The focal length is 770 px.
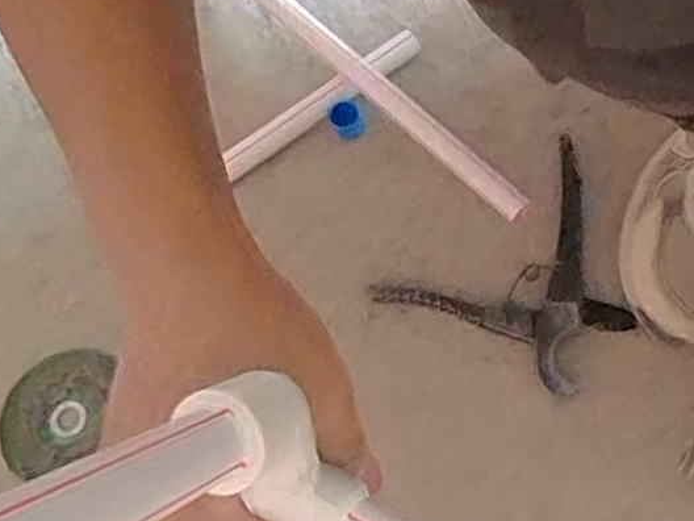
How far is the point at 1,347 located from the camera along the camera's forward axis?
0.610 metres

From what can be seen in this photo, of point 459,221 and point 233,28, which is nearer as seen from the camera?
point 459,221

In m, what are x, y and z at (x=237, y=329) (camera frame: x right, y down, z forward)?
(-0.033, 0.023, 0.272)

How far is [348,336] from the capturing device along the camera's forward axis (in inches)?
22.32

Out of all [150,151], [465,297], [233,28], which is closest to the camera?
[150,151]

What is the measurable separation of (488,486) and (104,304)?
12.05 inches

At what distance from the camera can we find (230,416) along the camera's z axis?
0.216 meters

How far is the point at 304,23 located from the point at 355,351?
0.868 ft

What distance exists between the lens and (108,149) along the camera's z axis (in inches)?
11.09

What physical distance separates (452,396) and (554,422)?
0.074 meters

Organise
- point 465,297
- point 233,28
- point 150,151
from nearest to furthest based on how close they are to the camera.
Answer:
point 150,151
point 465,297
point 233,28

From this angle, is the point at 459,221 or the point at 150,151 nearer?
the point at 150,151

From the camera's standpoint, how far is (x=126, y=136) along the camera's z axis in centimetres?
28.2

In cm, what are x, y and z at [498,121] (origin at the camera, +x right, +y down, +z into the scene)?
(12.0, -10.7, 59.2)

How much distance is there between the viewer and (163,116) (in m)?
0.286

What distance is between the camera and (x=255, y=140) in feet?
2.017

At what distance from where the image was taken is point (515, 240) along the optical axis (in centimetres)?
55.4

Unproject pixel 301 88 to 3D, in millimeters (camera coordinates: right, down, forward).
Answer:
(-28, -133, 633)

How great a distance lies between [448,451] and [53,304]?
30.1 cm

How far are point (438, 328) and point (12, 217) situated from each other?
325mm

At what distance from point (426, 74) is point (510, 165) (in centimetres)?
10.3

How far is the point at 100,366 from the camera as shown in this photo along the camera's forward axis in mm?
596

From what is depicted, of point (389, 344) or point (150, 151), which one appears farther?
point (389, 344)
